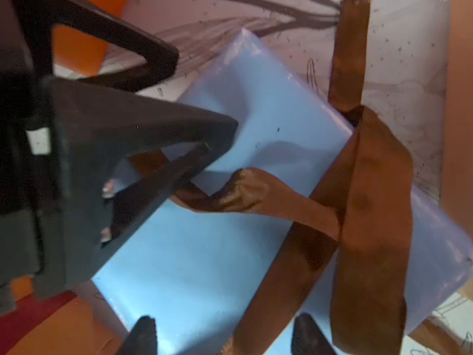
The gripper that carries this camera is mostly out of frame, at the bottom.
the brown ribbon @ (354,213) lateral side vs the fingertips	right
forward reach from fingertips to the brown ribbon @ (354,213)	35 millimetres
